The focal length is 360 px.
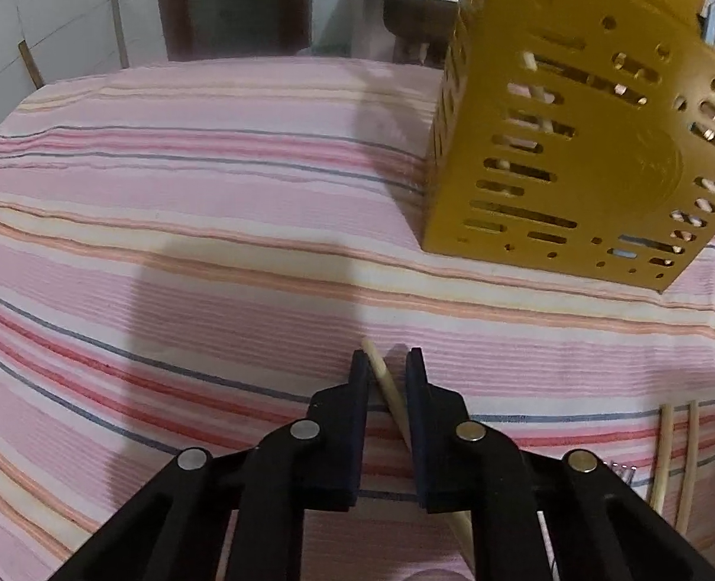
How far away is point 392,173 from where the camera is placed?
0.185 meters

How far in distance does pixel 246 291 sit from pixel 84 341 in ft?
0.260

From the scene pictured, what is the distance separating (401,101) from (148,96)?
20.2cm

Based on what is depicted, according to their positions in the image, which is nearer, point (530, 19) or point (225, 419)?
point (530, 19)

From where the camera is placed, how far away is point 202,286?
0.143 metres

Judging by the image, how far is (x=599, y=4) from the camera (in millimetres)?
60

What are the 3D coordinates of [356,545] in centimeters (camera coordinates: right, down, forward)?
(-0.2, 8.1, 9.5)

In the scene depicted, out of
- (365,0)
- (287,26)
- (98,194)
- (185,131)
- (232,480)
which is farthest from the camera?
(287,26)

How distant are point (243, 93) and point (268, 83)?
0.073 feet

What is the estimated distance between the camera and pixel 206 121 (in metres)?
0.206

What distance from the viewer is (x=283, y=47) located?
1.204 m

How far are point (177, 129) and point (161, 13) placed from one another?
4.906 feet

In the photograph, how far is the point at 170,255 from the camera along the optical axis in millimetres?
150

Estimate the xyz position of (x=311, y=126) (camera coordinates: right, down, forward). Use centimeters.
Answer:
(-2.9, -9.9, 20.5)

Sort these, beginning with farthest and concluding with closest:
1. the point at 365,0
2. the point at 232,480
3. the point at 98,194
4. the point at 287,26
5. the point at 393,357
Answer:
the point at 287,26 > the point at 365,0 > the point at 98,194 > the point at 393,357 > the point at 232,480

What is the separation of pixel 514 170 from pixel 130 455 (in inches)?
6.83

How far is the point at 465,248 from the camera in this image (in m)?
0.154

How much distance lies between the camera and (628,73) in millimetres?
74

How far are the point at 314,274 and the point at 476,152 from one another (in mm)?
79

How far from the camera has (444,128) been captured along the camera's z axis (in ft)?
0.428

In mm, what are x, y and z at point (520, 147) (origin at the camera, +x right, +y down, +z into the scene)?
(55, -49, 109)

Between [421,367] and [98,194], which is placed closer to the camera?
[421,367]
